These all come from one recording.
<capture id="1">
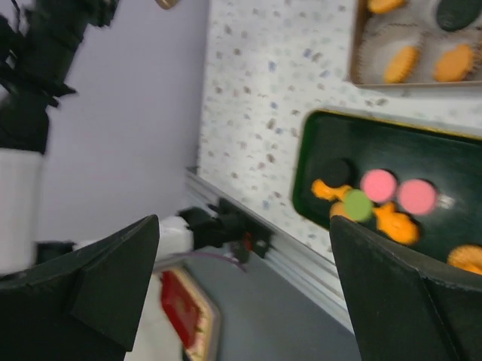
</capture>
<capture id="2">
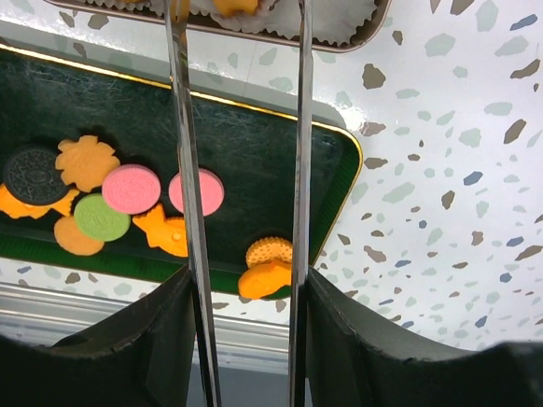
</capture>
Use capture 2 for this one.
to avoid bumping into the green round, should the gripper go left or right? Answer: right
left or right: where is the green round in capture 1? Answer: right
